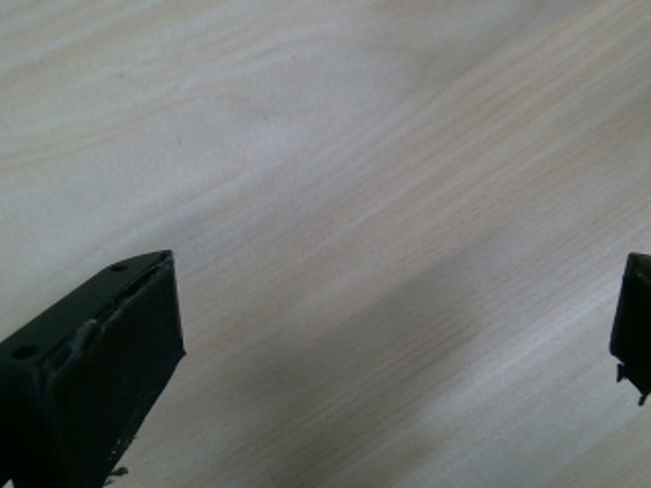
3D dist the surface at (271, 245) to the surface at (192, 57) - 2.5 in
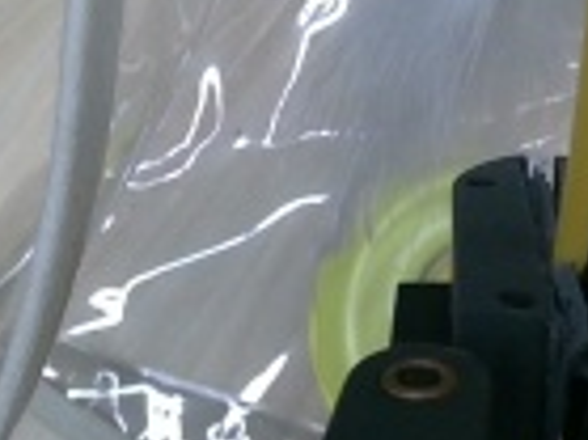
3D dist the surface at (374, 378) to the surface at (209, 340) - 8.7 in
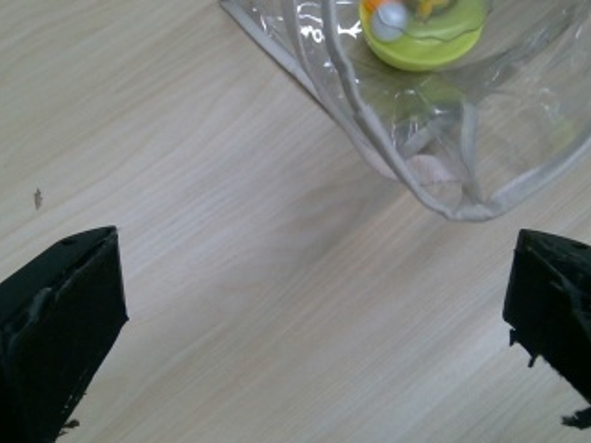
3D dist the surface at (530, 111) to the surface at (231, 109) - 9.0 in
